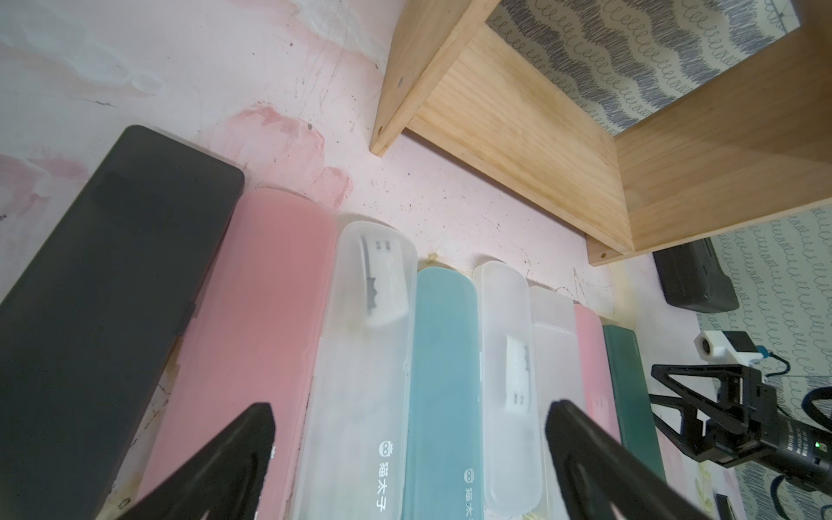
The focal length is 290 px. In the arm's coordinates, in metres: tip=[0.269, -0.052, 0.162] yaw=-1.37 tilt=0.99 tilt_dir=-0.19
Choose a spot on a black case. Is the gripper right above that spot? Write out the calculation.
Black case: pixel (104, 292)
Going straight down, the gripper lands at: (316, 404)
Offset right in the image ≈ -0.119 m
Offset up in the image ≈ 0.052 m
Image right, in the arm's axes = (cos(yaw), sin(yaw)) = (cos(-1.37), sin(-1.37)) = (0.199, -0.980)
Image up, in the arm's axes = (-sin(yaw), cos(yaw)) = (0.980, 0.199)
Move = offset right × image right + offset up × image up = -0.119 × (0.199, -0.980) + 0.052 × (0.980, 0.199) = (0.027, 0.127) m
Target = tip + move = (0.269, -0.052) + (0.027, 0.127) = (0.296, 0.075) m
Distance to move = √(0.027² + 0.127²) = 0.130 m
Lined up (within 0.02 m)? 0.130 ≥ 0.02, so no
